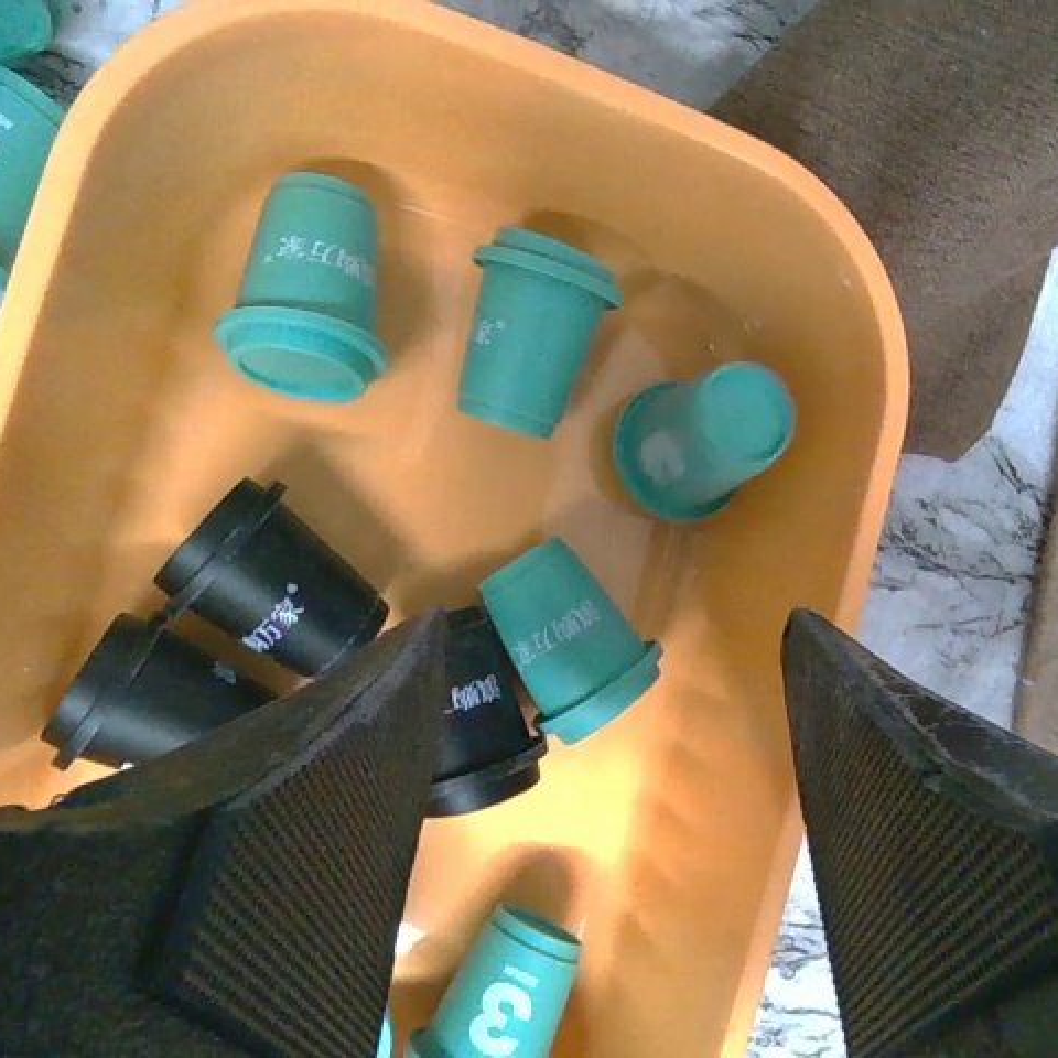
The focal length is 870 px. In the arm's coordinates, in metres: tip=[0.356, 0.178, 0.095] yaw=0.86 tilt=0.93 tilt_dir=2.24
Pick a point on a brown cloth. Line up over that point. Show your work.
Brown cloth: pixel (979, 126)
Spot straight below the gripper: (547, 617)
Error right in the image ~ 0.079 m
Error up in the image ~ 0.100 m
Image right, in the arm's axes = (cos(yaw), sin(yaw)) = (cos(0.86), sin(0.86)) = (0.652, 0.758)
Image up, in the arm's axes = (-sin(yaw), cos(yaw)) = (-0.758, 0.652)
Move = error right * image right + error up * image up = 0.079 * (0.652, 0.758) + 0.100 * (-0.758, 0.652) = (-0.024, 0.125) m
Goal = tip + move = (0.356, 0.178) + (-0.024, 0.125) = (0.332, 0.303) m
Distance to move = sqrt((-0.024)**2 + 0.125**2) = 0.127 m
Lined up already (within 0.02 m)? 0.127 >= 0.02, so no
